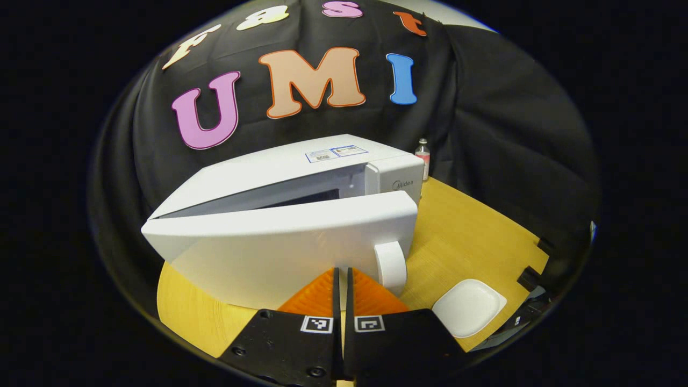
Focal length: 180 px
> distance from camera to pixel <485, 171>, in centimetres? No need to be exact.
70
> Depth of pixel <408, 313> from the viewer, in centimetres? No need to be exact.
6
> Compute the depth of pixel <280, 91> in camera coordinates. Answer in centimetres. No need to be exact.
43
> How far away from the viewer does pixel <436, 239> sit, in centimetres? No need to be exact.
36
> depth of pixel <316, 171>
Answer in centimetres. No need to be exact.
18
